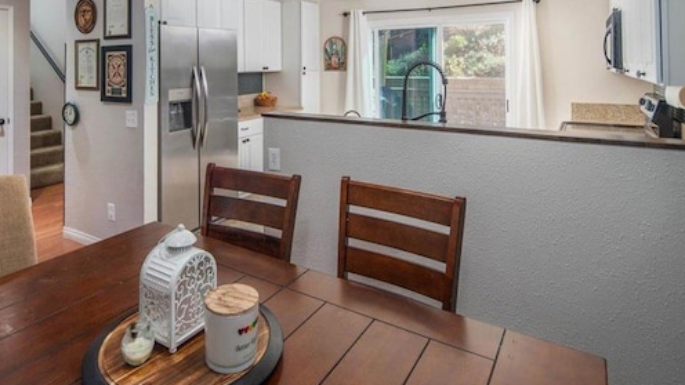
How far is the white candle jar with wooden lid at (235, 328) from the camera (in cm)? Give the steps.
Endpoints: (233, 283), (232, 373)
Physical span ≈ 18.4 cm
Span in pixels = √((233 − 232)² + (373 − 283)²) = 90 px
Focal length ≈ 470 px
Depth = focal length × physical span / span in pixels = 470 × 18.4 / 90 = 96.1 cm
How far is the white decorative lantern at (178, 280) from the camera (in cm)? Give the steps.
Endpoints: (176, 226), (176, 350)
Physical span ≈ 27.3 cm
Span in pixels = 350 − 226 = 124 px
Depth = focal length × physical span / span in pixels = 470 × 27.3 / 124 = 103.5 cm
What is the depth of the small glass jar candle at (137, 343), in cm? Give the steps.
Endpoints: (137, 319), (137, 366)
Physical span ≈ 10.0 cm
Span in pixels = 366 − 319 = 47 px
Depth = focal length × physical span / span in pixels = 470 × 10.0 / 47 = 100.0 cm
